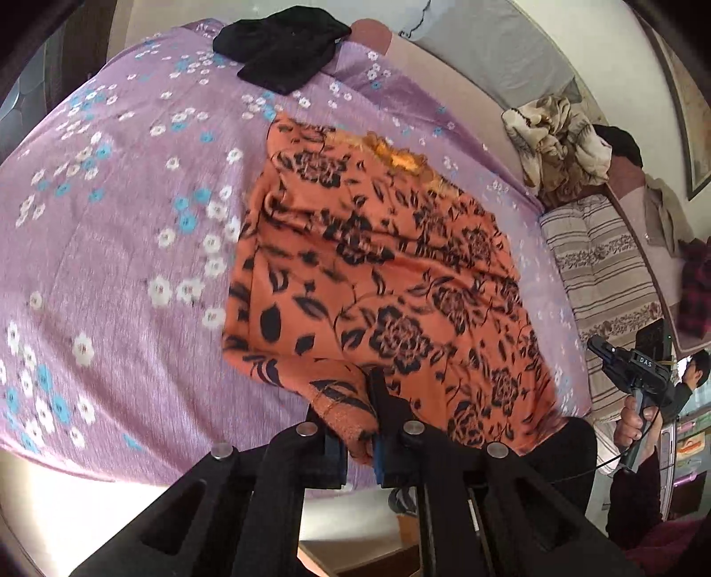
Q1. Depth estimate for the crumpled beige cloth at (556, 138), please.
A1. ~61.4 centimetres

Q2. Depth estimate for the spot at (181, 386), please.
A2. ~15.6 centimetres

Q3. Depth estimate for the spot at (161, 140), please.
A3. ~22.3 centimetres

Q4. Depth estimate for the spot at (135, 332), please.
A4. ~15.2 centimetres

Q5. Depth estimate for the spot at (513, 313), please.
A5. ~39.1 centimetres

